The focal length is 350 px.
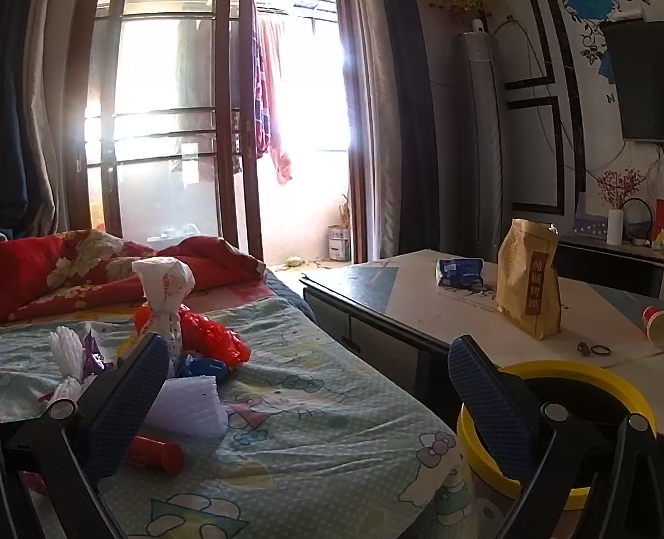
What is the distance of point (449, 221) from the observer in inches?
90.07

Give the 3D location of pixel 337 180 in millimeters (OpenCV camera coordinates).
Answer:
(49, -784, 2980)

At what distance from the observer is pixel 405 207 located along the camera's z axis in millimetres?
2016

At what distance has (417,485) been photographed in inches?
9.06

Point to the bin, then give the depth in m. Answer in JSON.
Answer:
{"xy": [591, 371], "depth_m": 0.386}

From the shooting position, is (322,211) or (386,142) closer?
(386,142)

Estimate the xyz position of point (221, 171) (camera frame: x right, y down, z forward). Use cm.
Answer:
(-59.2, -52.3, 173.3)

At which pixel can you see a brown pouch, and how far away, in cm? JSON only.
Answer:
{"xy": [530, 290], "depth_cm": 67.9}

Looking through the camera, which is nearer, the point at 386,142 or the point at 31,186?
the point at 31,186

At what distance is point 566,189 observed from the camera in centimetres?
188.1

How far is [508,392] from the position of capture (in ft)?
0.25

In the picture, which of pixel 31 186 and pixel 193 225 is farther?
pixel 193 225

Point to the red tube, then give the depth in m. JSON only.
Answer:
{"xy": [155, 455], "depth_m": 0.207}

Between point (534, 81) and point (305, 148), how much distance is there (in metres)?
1.86

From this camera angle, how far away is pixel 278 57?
2.19 metres

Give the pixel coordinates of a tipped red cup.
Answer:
(658, 324)

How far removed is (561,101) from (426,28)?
3.573 ft

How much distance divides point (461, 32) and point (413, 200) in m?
1.47

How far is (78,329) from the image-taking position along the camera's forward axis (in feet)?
1.51

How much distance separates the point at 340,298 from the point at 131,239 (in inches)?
49.31

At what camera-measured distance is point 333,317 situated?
3.742 ft

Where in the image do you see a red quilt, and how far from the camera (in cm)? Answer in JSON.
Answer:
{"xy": [60, 268], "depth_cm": 61.8}

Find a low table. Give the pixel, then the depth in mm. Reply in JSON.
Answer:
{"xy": [423, 318], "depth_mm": 861}
